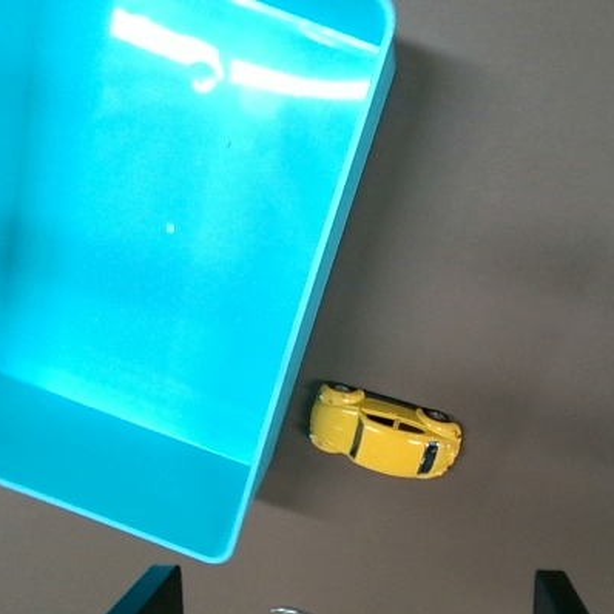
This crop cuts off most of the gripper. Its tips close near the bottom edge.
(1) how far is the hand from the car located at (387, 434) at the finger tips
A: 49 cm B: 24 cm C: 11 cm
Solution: B
